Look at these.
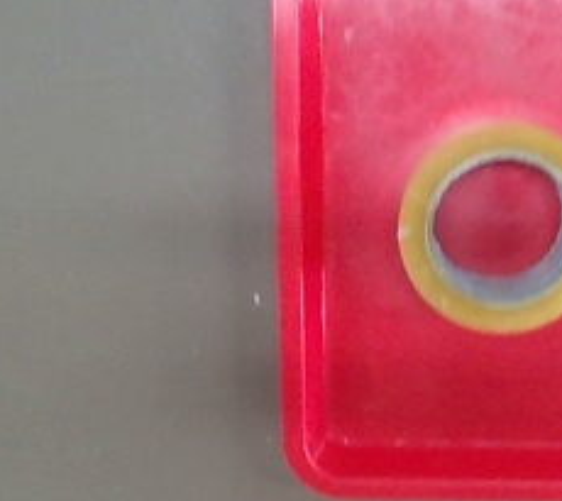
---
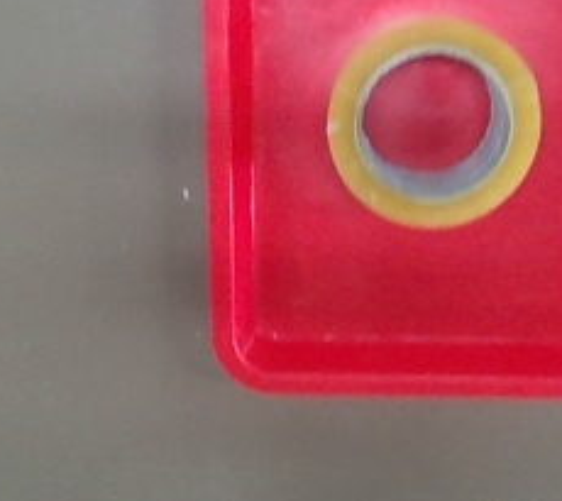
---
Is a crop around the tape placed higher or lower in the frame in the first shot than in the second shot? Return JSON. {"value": "lower"}
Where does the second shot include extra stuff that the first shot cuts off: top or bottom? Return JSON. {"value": "bottom"}
